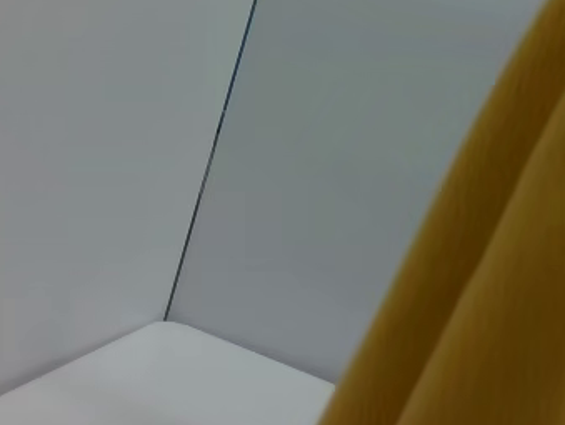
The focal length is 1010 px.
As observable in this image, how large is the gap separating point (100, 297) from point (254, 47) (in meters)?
0.254

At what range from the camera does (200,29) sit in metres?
0.788

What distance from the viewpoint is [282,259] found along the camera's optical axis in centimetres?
89.1

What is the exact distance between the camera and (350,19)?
84.8cm

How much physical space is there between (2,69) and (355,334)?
427 mm

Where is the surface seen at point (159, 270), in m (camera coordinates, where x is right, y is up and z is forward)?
(-0.106, -0.050, 0.875)

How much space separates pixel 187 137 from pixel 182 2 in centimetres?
13.1

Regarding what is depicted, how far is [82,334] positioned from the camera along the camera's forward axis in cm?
78.3

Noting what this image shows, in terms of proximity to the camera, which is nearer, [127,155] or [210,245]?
[127,155]

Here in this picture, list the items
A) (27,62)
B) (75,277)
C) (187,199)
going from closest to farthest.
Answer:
1. (27,62)
2. (75,277)
3. (187,199)

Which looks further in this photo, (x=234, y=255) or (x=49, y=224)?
(x=234, y=255)

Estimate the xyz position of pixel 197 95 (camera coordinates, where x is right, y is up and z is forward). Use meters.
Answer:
(-0.069, 0.096, 0.825)

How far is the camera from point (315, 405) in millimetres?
835

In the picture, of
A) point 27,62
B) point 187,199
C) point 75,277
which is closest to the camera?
point 27,62

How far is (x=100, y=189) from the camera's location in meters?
0.726

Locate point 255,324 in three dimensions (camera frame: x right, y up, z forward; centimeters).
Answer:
(-2.4, -9.9, 90.5)

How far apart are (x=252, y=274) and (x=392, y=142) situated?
171mm

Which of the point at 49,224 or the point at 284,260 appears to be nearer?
the point at 49,224

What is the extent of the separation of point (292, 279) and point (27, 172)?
12.71 inches

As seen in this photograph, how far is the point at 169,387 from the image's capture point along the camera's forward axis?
2.585ft

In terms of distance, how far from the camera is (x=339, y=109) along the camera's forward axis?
86.1 centimetres

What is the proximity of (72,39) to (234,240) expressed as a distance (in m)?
0.321

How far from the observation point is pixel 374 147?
2.811 ft
